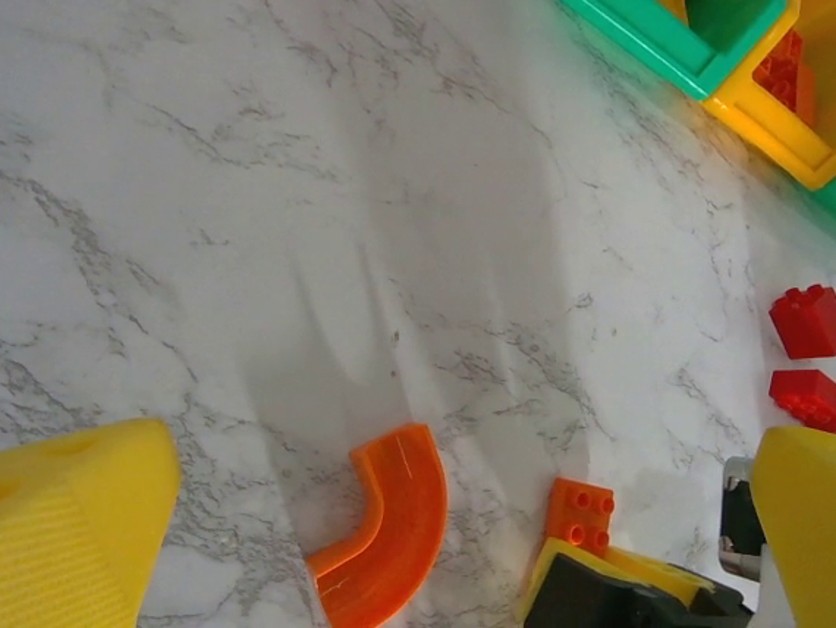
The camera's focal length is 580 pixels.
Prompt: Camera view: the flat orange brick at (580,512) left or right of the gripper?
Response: right

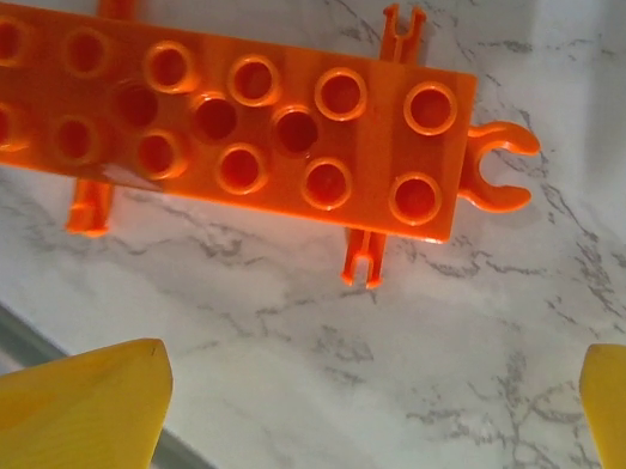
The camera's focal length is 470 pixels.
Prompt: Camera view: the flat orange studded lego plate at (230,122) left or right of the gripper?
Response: left

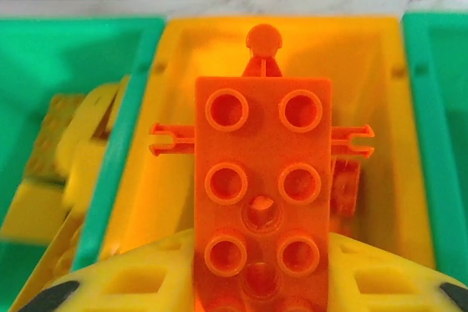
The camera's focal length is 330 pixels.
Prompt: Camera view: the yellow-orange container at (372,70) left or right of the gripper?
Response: right

